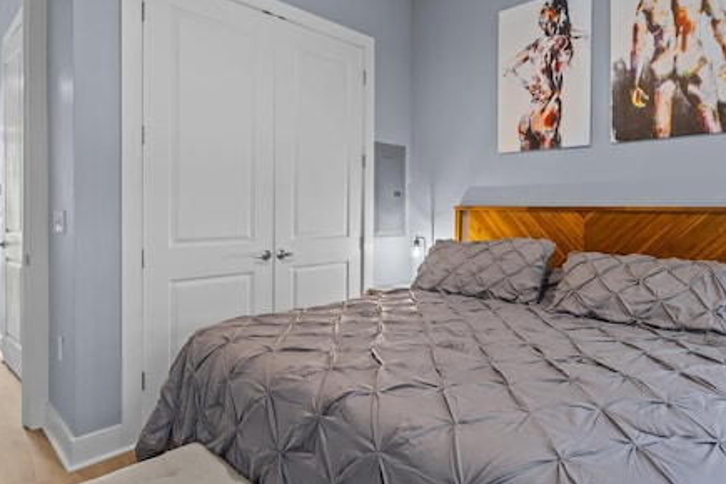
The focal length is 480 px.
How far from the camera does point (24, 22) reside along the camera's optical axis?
2.75 m

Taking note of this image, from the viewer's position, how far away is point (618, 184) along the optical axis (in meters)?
2.67

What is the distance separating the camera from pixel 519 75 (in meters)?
3.14

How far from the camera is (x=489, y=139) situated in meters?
3.38

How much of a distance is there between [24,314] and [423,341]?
7.57 ft

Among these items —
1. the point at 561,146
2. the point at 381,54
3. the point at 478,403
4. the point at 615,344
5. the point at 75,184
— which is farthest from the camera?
the point at 381,54

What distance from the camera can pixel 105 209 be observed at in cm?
250

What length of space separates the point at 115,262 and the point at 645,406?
2366 millimetres

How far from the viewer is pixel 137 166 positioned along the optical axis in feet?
8.43

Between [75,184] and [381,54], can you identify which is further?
[381,54]

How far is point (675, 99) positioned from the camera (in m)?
2.38

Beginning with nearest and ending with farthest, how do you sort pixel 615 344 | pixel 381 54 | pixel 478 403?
pixel 478 403, pixel 615 344, pixel 381 54

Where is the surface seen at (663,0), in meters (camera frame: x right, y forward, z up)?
(1.65, 2.41, 1.32)

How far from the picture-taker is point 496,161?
3341mm

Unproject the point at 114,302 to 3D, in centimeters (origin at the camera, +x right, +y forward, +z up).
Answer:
(-119, 255, -29)

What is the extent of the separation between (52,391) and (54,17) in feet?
6.37

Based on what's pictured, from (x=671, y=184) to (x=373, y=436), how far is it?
2.25 metres

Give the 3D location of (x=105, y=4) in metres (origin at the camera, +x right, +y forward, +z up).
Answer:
(-1.21, 2.43, 1.14)

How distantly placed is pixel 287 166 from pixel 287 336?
1594 millimetres

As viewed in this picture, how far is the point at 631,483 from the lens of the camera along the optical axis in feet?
2.83

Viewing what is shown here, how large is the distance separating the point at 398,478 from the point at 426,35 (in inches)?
140

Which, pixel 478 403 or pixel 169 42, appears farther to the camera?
pixel 169 42

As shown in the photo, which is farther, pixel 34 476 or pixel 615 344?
pixel 34 476
